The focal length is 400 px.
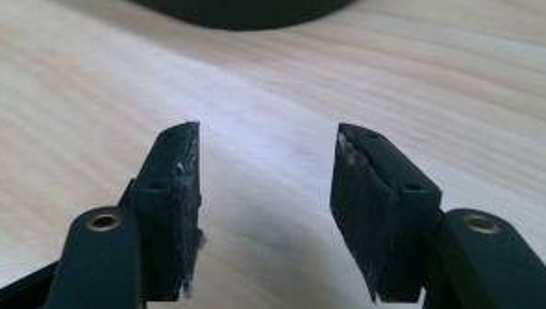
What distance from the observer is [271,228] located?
0.128 metres

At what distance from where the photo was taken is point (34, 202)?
0.128m

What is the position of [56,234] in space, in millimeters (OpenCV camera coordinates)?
(-70, 26, 124)

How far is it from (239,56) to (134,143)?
0.176 feet

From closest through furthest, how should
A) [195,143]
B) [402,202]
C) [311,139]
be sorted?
[402,202], [195,143], [311,139]

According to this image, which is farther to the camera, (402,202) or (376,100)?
(376,100)

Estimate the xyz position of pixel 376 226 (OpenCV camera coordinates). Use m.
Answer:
(0.020, 0.014, 0.080)

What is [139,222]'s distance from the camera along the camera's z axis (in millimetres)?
69

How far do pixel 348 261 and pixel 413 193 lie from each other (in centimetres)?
5.7

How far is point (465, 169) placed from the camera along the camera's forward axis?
0.139 metres

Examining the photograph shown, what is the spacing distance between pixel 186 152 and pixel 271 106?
0.220 feet

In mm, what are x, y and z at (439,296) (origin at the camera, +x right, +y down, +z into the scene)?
(28, 24, 72)

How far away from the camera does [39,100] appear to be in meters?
0.147

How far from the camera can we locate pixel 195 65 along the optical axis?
15.6 cm

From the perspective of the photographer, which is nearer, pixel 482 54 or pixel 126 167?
pixel 126 167

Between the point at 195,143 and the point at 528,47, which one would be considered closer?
the point at 195,143

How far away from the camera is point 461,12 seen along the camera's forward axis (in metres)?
0.172

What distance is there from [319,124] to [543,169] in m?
0.073

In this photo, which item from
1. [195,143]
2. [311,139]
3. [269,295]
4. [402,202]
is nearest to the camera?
[402,202]

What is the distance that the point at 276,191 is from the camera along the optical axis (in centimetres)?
13.3

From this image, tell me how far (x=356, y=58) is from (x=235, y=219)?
79 mm

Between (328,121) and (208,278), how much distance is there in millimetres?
68

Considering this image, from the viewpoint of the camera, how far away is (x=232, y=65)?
0.156 metres
